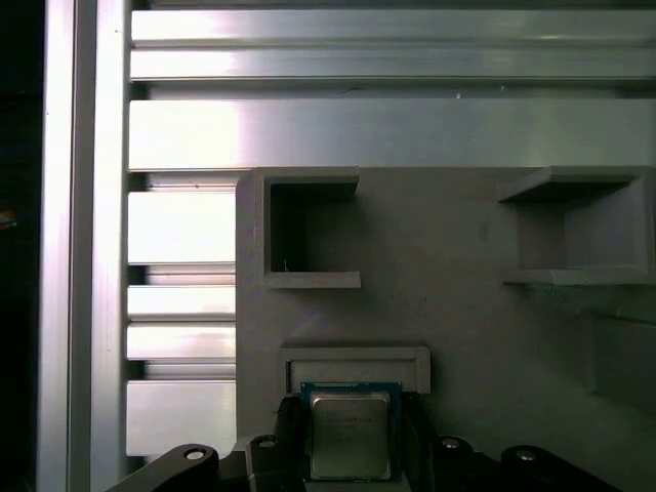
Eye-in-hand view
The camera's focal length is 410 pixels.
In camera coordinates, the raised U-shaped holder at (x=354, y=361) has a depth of 6 inches.
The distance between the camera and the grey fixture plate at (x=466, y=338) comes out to 6 inches.
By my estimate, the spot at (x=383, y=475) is 6 inches from the camera.
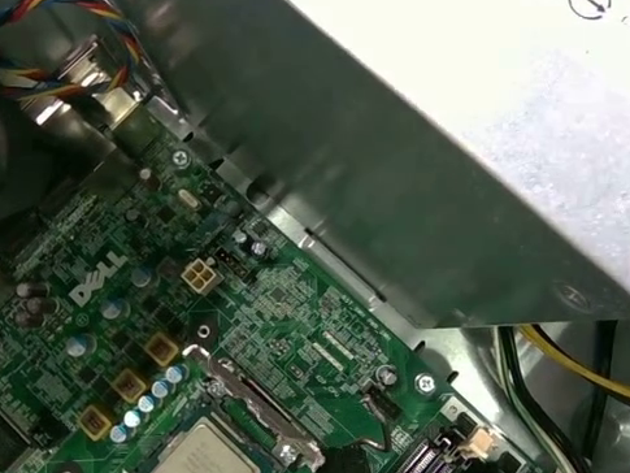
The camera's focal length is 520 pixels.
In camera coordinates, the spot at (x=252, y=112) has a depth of 5 inches.
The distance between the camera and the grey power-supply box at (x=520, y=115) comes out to 3 inches.
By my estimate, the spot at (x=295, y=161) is 6 inches from the camera.
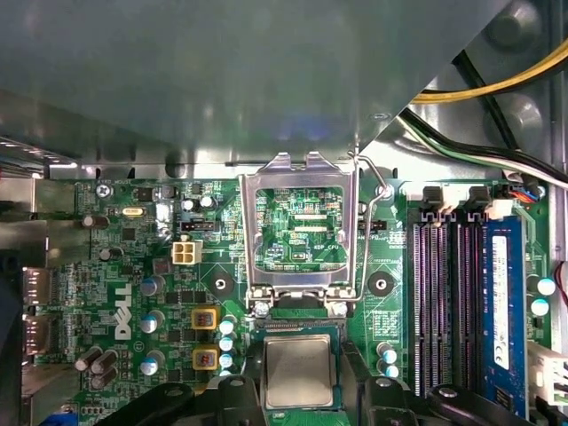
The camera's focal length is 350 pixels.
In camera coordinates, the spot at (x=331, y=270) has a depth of 6 inches.
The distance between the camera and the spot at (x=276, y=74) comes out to 3 inches.
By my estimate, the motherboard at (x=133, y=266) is 7 inches from the camera.
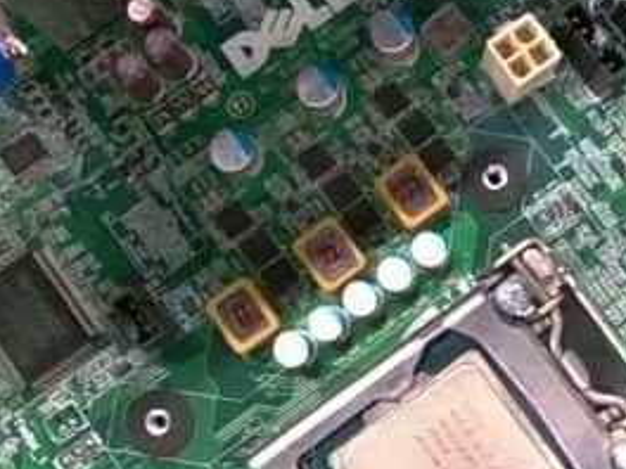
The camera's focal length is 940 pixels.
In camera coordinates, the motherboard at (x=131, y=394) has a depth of 7 inches.
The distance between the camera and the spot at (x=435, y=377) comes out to 6 inches.
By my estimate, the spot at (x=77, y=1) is 7 inches from the camera.
